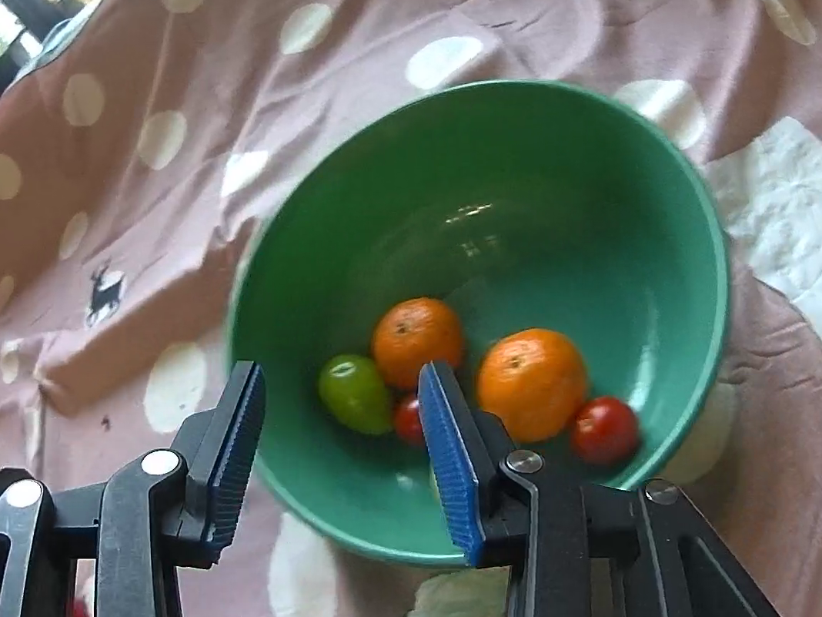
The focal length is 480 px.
Going to the larger tomato located at 604,427 after the green fruit located at 352,393, would the gripper head left or right?
Right.
To move the view from the larger tomato located at 604,427 over to the green fruit located at 352,393, should the camera pan right or left?
Left.
